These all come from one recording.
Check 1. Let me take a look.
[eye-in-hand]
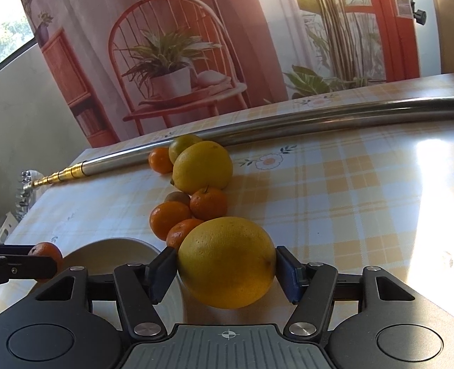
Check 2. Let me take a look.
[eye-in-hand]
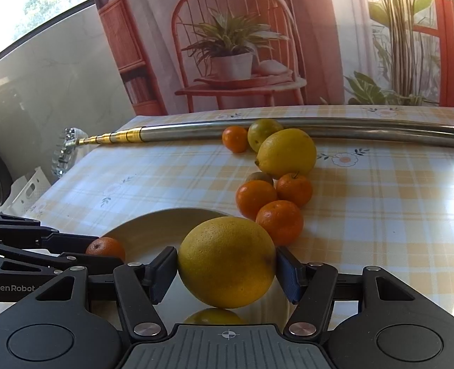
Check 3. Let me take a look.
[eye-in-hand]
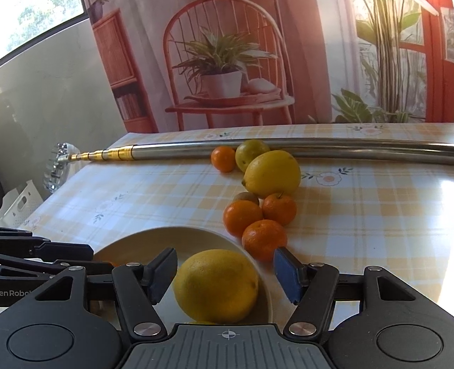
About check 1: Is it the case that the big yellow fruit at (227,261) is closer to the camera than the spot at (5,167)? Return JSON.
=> {"estimate": true}
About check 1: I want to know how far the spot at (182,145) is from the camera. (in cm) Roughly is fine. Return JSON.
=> {"estimate_cm": 31}
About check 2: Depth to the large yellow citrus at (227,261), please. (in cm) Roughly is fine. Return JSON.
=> {"estimate_cm": 11}
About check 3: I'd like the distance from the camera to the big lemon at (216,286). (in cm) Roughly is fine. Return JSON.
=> {"estimate_cm": 12}
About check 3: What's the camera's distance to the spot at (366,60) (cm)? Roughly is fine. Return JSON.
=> {"estimate_cm": 57}
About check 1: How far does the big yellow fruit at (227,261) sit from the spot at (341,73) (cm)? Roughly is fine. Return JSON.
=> {"estimate_cm": 66}
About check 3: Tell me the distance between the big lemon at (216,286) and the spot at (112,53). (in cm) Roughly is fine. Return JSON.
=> {"estimate_cm": 104}
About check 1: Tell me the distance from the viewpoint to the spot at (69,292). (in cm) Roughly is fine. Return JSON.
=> {"estimate_cm": 7}
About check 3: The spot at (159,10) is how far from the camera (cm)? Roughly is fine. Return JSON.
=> {"estimate_cm": 71}
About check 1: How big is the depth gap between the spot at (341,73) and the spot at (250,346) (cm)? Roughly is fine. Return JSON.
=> {"estimate_cm": 55}
